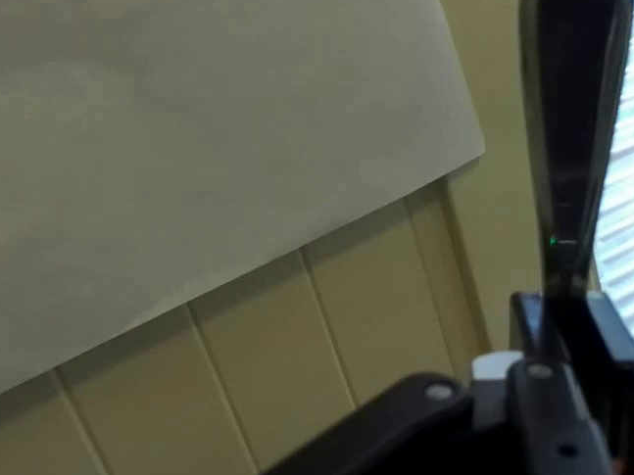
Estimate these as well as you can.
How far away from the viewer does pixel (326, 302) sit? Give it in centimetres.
51.7 centimetres
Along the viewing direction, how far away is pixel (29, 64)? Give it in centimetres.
39.4 centimetres
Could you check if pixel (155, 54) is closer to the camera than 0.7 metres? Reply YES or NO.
YES
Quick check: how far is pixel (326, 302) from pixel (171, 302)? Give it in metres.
0.121 metres
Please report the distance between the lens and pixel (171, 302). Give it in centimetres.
43.7 centimetres
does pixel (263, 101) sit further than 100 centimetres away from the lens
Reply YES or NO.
NO
